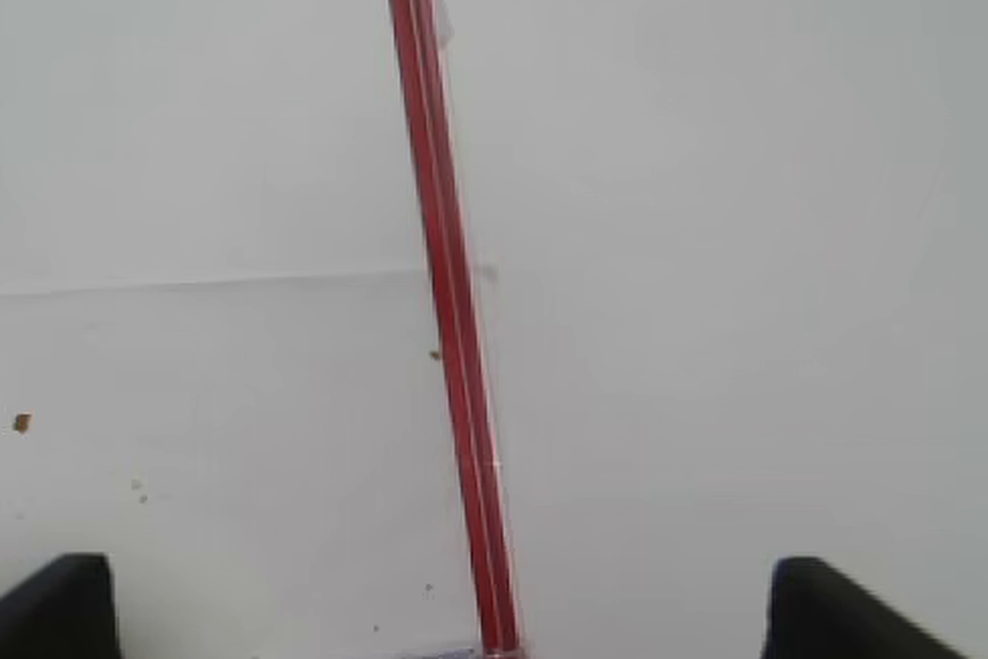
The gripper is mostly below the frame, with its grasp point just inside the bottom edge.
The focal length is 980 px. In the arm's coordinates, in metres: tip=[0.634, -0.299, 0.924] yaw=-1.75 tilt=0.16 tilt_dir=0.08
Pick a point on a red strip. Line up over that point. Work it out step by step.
Red strip: at (449, 310)
Where the gripper would land: (462, 356)
Offset right in the image ~ -0.003 m
Offset up in the image ~ 0.013 m
Image right, in the arm's axes = (cos(yaw), sin(yaw)) = (cos(-1.75), sin(-1.75)) = (-0.178, -0.984)
Image up, in the arm's axes = (-sin(yaw), cos(yaw)) = (0.984, -0.178)
Move = offset right * image right + offset up * image up = -0.003 * (-0.178, -0.984) + 0.013 * (0.984, -0.178) = (0.013, 0.001) m
Goal = tip + move = (0.634, -0.299) + (0.013, 0.001) = (0.647, -0.298) m
Length of the move = sqrt(0.013**2 + 0.001**2) = 0.013 m
Lined up before the move (within 0.02 m)? 0.013 < 0.02, so yes
